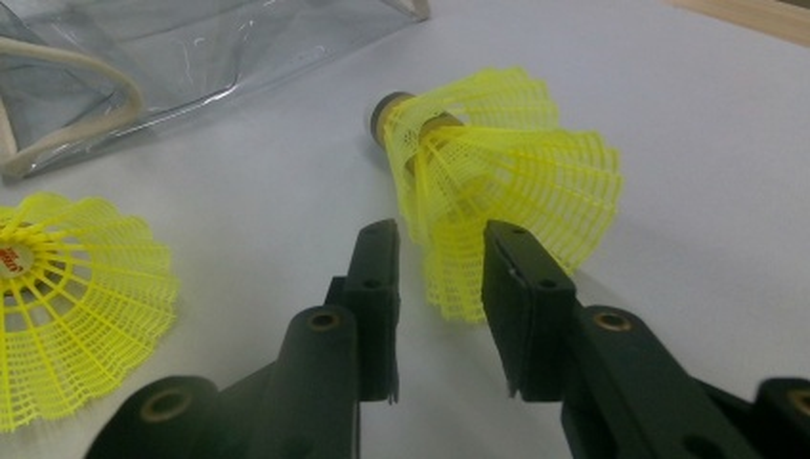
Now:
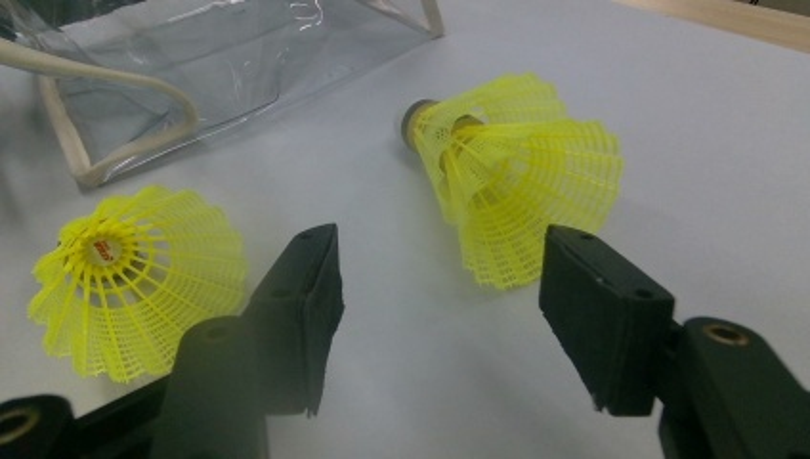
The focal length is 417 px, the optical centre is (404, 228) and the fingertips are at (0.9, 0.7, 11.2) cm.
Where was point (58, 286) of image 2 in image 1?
out of view
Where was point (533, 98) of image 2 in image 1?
[523, 96]
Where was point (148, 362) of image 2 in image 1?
[45, 402]
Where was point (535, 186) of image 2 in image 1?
[520, 199]
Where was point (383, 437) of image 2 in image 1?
out of view
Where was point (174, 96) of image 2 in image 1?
[111, 77]
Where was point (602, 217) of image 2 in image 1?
[595, 240]
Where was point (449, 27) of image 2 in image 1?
[437, 9]
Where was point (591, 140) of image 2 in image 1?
[586, 153]
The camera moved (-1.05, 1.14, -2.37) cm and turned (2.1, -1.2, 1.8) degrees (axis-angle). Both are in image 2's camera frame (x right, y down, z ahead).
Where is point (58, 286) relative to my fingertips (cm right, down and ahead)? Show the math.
In image 1: out of view, so can't triangulate
Estimated depth ≈ 12.6 cm
Right of the camera ≈ -10.6 cm
Down from the camera ≈ 1.8 cm
From the fingertips = (right, down, depth) − fingertips = (-10.6, 1.8, 12.6) − (0.9, 0.7, 11.2) = (-11.5, 1.1, 1.4) cm
Between the fingers? no
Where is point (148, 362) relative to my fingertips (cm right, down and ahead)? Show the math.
In image 1: (45, 402)
Lens distortion: small
Corrected for the turn = (45, 402) rotated by (-2.1, 1.2, -1.8) degrees = (60, 428)
Disparity in x = 60 − 148 = -88 px
Pixels from centre = 60 − 404 = -344 px
Depth = (focal length × move right − pixels from centre × move ahead) / disparity = (417 × (-1.05) − (-344) × (-2.37)) / (-88) = (-437.85 − 815.28) / (-88) = -1253.13 / (-88) = 14.2 cm
Right of the camera = (x − centre x) × depth / focal length = (148 − 404) × 14.2 / 417 = -8.7 cm
Down from the camera = (y − centre y) × depth / focal length = (362 − 228) × 14.2 / 417 = 4.6 cm
From the fingertips = (right, down, depth) − fingertips = (-8.7, 4.6, 14.2) − (0.9, 0.7, 11.2) = (-9.6, 3.9, 3.0) cm
Between the fingers? no
